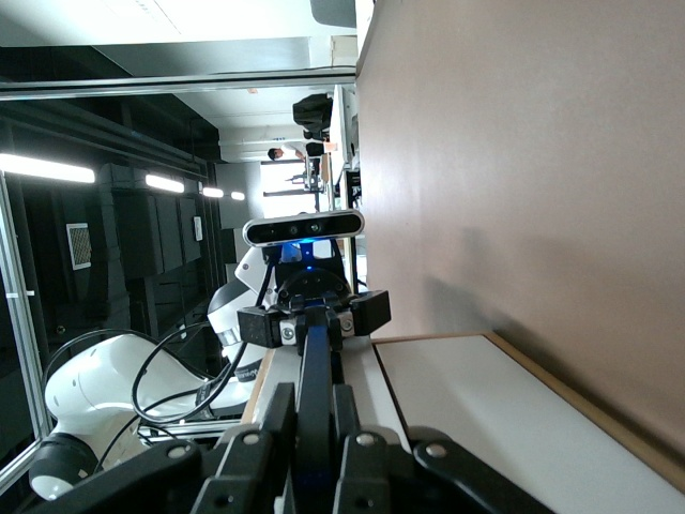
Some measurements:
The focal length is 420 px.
How long would a straight line from point (498, 18) to the bar at (314, 352) be? Use cm.
Answer: 30.9 cm
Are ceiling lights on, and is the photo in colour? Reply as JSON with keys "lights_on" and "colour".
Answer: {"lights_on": true, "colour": true}
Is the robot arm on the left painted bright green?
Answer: No, it's white.
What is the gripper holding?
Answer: The gripper doesn't appear to be holding anything.
Estimate the camera's range to the bar at (314, 352). Use cm.
Answer: 19.8 cm
